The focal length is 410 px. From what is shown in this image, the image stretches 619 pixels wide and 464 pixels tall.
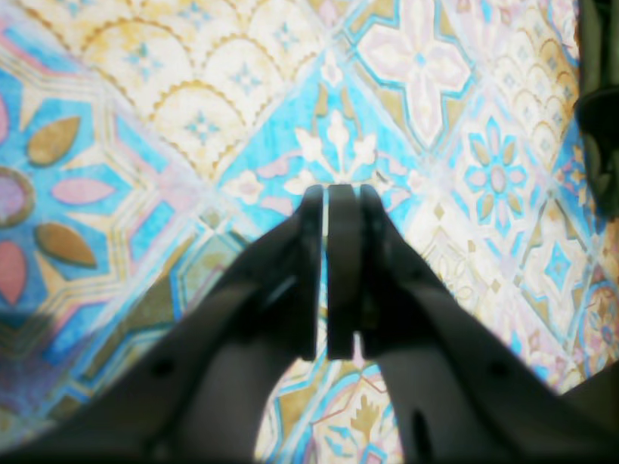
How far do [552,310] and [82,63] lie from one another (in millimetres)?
301

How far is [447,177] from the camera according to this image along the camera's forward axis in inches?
8.94

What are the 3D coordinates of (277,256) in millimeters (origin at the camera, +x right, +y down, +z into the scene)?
(-7, 5, 91)

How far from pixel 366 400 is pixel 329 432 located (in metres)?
0.02

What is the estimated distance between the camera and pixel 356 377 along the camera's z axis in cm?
18.7

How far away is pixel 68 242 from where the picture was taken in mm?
135

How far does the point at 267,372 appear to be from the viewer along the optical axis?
0.301 ft

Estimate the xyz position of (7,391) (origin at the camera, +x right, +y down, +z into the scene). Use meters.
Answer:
(-0.088, 0.047, 0.125)

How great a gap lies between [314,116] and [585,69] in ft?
0.89

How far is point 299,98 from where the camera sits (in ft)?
0.59

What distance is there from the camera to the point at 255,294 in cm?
8.1

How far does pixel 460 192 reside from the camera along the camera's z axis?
0.23 metres

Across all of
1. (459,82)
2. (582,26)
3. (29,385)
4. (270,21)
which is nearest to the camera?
(29,385)

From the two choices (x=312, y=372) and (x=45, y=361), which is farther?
(x=312, y=372)

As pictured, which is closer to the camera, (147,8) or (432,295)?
(432,295)

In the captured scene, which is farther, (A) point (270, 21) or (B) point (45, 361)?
(A) point (270, 21)

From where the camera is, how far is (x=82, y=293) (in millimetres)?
136

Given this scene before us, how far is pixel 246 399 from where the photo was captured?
0.268 ft

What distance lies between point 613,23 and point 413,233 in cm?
27.6

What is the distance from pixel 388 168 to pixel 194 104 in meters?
0.10

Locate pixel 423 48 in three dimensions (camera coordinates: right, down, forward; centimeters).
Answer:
(6.3, -10.0, 22.1)

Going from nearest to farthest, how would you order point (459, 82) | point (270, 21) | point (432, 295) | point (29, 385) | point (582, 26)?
point (432, 295), point (29, 385), point (270, 21), point (459, 82), point (582, 26)
